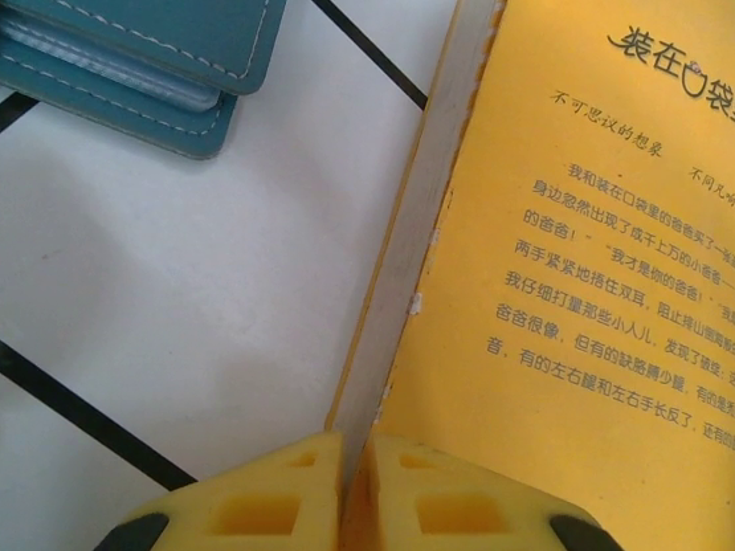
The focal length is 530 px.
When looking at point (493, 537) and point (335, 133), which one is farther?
point (335, 133)

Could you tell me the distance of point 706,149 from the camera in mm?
135

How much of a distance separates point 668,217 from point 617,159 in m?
0.02

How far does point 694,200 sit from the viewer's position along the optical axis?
13.0cm

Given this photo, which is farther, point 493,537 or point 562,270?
point 562,270

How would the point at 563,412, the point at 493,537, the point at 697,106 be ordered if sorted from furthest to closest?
the point at 697,106, the point at 563,412, the point at 493,537

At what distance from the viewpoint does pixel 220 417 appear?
0.320 ft

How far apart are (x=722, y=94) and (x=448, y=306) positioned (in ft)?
0.34

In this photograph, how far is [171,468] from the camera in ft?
0.30

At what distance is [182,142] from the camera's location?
9.8 cm

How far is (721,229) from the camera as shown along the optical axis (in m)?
0.13

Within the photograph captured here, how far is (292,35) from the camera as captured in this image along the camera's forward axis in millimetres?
117

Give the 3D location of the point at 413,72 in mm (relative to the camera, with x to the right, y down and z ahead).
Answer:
(12, -51, 130)

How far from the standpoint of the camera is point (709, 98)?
0.14 m

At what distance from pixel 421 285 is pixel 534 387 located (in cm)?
3.1

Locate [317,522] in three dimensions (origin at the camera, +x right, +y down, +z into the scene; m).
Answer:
(-0.006, 0.030, 0.064)

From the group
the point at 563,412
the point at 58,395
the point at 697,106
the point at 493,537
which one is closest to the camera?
the point at 493,537

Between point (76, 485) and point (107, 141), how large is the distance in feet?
0.20

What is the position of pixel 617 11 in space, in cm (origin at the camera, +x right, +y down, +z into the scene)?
(6.2, -6.6, 13.1)

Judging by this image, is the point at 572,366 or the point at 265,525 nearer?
the point at 265,525

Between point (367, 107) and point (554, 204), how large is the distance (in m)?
0.05

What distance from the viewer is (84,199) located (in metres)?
0.09

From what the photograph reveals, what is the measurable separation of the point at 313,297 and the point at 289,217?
1.7 centimetres
